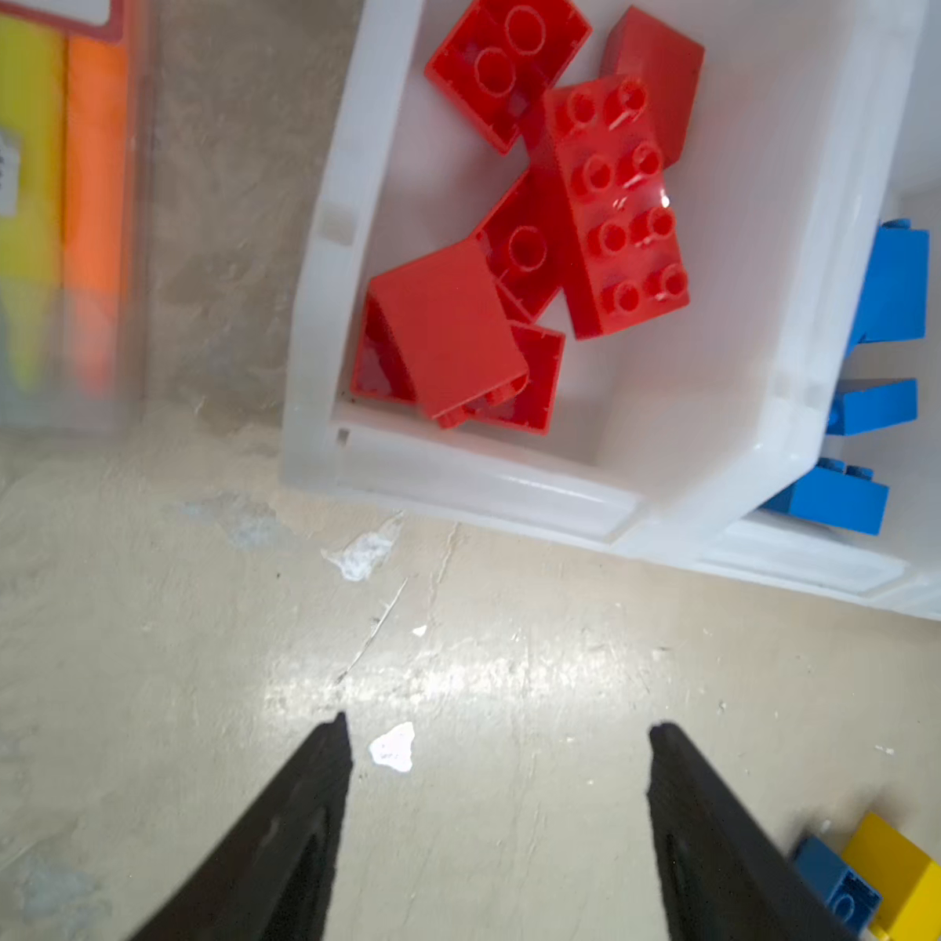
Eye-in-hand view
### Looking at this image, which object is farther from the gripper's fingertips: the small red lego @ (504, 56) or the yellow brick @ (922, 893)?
the yellow brick

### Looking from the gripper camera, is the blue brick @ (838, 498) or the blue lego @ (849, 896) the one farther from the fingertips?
the blue lego

